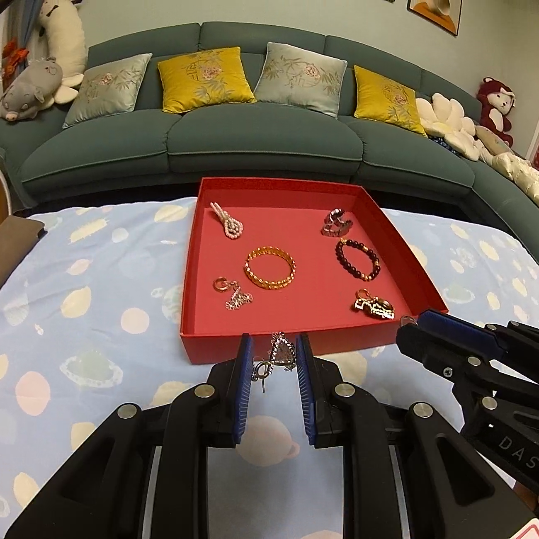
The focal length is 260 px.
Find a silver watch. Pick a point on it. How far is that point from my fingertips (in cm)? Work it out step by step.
Where the fingertips would meet: at (276, 345), depth: about 13.1 cm
Silver watch: at (336, 223), depth: about 36.0 cm
Ahead = object depth - fingertip depth = 36.0 - 13.1 = 22.9 cm
Right of the fingertips: about 8.6 cm
Down from the fingertips: about -11.5 cm
Distance = sqrt(ahead^2 + right^2 + down^2) = sqrt(22.9^2 + 8.6^2 + (-11.5)^2) = 27.0 cm
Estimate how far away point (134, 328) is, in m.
0.21
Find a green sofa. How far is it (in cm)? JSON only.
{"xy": [259, 137], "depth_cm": 76.7}
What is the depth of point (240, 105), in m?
0.90
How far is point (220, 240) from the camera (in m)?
0.31
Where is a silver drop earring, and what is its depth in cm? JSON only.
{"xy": [280, 353], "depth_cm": 13.1}
